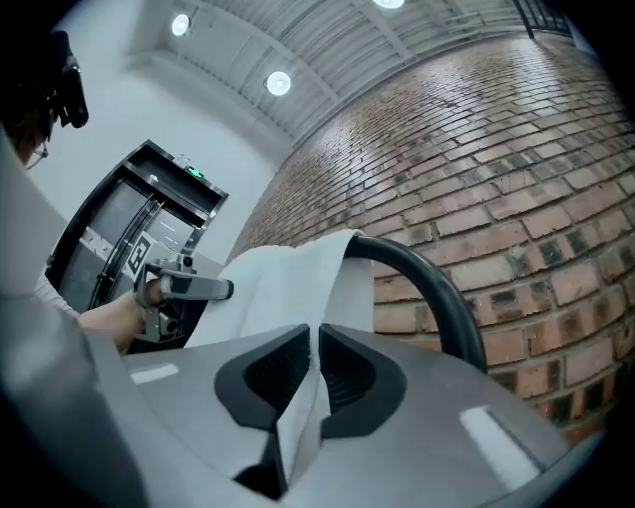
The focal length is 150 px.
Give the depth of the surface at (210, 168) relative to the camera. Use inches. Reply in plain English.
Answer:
The z-distance from the camera to the surface at (210, 168) is 91.3 inches.
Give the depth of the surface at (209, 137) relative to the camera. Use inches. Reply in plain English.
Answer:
The z-distance from the camera to the surface at (209, 137) is 92.3 inches.
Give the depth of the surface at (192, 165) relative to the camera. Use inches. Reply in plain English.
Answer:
The z-distance from the camera to the surface at (192, 165) is 81.3 inches.
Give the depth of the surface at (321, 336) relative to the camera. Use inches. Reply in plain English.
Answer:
The z-distance from the camera to the surface at (321, 336) is 3.9 inches.
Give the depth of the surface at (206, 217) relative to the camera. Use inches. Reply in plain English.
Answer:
The z-distance from the camera to the surface at (206, 217) is 85.3 inches.
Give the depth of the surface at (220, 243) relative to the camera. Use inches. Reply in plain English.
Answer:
The z-distance from the camera to the surface at (220, 243) is 89.6 inches.
